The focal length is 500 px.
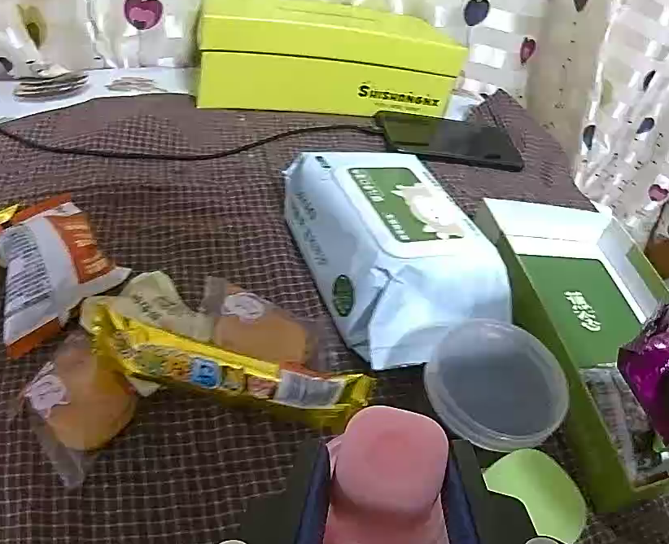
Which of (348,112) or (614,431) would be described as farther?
(348,112)

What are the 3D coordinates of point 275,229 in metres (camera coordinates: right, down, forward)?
(-0.041, -0.030, 0.347)

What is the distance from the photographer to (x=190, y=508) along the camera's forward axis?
20.1cm

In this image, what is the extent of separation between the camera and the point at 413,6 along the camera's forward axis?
59.1cm

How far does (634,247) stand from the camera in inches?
15.05

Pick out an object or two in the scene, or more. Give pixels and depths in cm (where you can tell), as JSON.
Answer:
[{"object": "yellow box", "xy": [327, 55], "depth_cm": 46.7}, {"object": "clear plastic lid", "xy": [496, 384]}, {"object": "pale green dish", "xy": [538, 489], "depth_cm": 17.3}, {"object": "phone", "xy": [453, 142], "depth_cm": 51.1}, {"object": "pink jelly cup", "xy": [384, 489], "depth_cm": 9.8}]

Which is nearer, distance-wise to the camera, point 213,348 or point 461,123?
point 213,348

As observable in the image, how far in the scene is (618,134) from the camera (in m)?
0.73

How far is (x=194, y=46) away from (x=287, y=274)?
391 millimetres

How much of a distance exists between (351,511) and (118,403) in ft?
0.52

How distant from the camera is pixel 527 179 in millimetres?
510

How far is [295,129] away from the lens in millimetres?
475

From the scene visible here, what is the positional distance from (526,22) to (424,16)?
167mm

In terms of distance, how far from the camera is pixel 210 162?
1.332ft

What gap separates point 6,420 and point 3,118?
36.5 centimetres

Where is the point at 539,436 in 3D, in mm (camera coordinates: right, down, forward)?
(88, 70, 195)

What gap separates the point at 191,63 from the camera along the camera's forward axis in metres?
0.57
